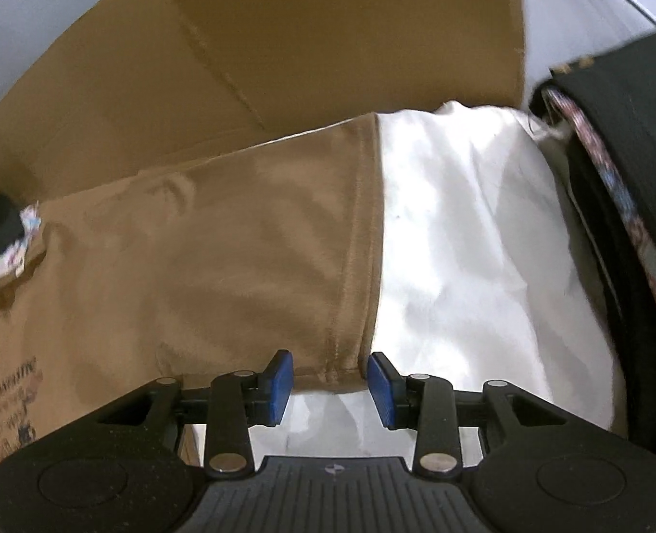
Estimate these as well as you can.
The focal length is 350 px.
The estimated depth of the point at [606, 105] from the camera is 9.5 centimetres.
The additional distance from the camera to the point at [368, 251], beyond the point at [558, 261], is 5.2 centimetres.
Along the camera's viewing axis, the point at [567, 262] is 15.4 centimetres out.
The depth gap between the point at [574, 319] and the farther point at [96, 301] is 12.5 centimetres.
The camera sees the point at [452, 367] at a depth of 16.0 centimetres.
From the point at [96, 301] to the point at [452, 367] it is 28.6 centimetres.
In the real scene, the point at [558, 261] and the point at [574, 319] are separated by 3.1 centimetres, point to point.
